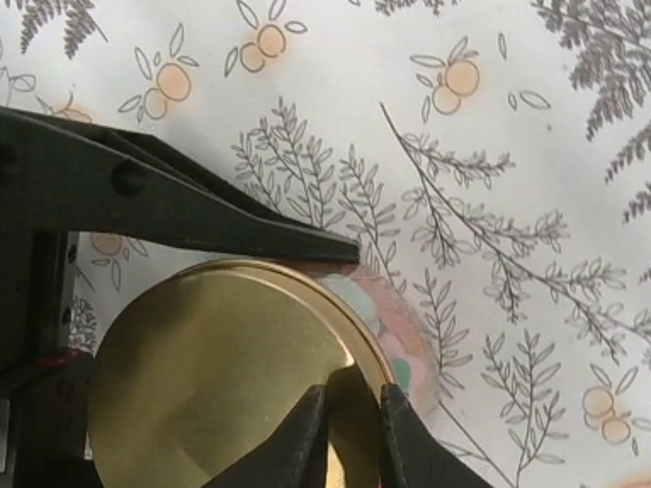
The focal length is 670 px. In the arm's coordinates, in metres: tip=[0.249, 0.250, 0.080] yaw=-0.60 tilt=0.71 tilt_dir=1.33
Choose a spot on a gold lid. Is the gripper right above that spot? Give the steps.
Gold lid: pixel (208, 361)
Going straight down, the gripper lands at: (351, 399)
Error right in the image ≈ -0.036 m
Error up in the image ≈ 0.005 m
Image right, in the arm's axes = (cos(yaw), sin(yaw)) = (cos(-0.60), sin(-0.60)) = (0.825, -0.565)
Image up, in the arm's axes = (-sin(yaw), cos(yaw)) = (0.565, 0.825)
Move = error right * image right + error up * image up = -0.036 * (0.825, -0.565) + 0.005 * (0.565, 0.825) = (-0.027, 0.024) m
New position = tip + move = (0.249, 0.250) + (-0.027, 0.024) = (0.222, 0.274) m
Length of the move = sqrt((-0.027)^2 + 0.024^2) = 0.036 m
Lined up (within 0.02 m)? 0.036 >= 0.02, so no
